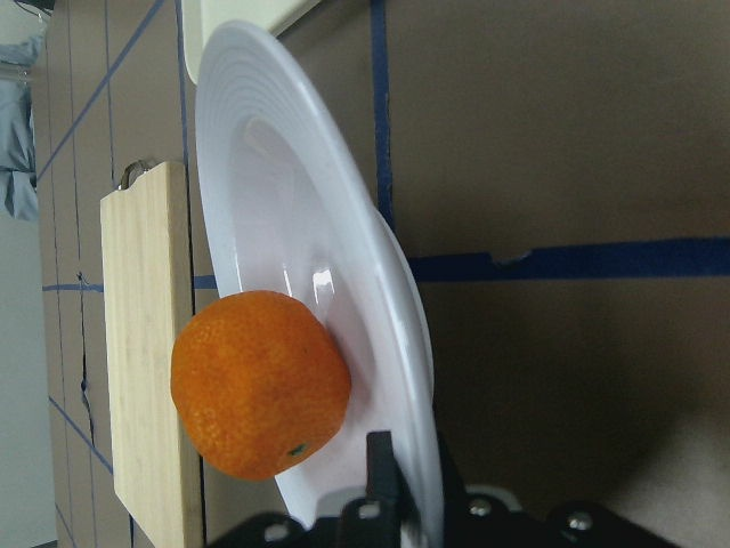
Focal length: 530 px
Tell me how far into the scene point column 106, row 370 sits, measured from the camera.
25.9 inches.

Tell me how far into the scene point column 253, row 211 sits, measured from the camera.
9.6 inches.

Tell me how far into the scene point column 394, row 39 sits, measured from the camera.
8.3 inches.

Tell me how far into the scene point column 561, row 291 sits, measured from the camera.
6.2 inches.

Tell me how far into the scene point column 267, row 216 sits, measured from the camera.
9.4 inches.

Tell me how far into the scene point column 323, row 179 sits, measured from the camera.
4.9 inches.

